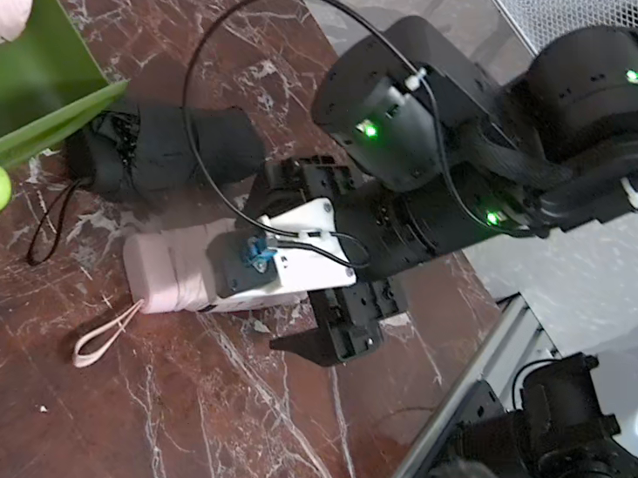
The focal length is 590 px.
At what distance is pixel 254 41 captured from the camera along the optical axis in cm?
67.5

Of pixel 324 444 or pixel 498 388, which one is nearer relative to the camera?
pixel 324 444

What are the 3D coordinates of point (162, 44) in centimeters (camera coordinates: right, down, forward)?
(-15.6, -18.1, 54.8)

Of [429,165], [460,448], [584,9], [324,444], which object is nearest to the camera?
[429,165]

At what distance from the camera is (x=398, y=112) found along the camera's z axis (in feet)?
0.947

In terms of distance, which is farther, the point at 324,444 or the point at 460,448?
the point at 460,448

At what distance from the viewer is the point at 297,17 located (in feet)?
2.567

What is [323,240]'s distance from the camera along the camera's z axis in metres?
0.364

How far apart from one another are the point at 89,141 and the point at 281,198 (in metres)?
0.139

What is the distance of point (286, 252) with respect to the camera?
0.346 meters

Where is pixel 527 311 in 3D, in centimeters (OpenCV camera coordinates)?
(26.6, 8.3, 86.9)

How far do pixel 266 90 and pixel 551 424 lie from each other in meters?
0.394

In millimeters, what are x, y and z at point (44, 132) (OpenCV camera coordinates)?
(-137, -49, 268)

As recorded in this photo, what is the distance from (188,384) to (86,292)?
94mm

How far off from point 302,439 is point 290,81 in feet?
1.285

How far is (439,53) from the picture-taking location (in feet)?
0.952

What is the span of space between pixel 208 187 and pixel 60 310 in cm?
18.5

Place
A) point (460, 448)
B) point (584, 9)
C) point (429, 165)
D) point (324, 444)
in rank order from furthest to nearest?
1. point (584, 9)
2. point (460, 448)
3. point (324, 444)
4. point (429, 165)

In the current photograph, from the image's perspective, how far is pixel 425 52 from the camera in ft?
0.919

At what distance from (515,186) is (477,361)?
1.385 feet

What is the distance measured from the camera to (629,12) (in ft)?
2.233

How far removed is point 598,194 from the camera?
0.965ft
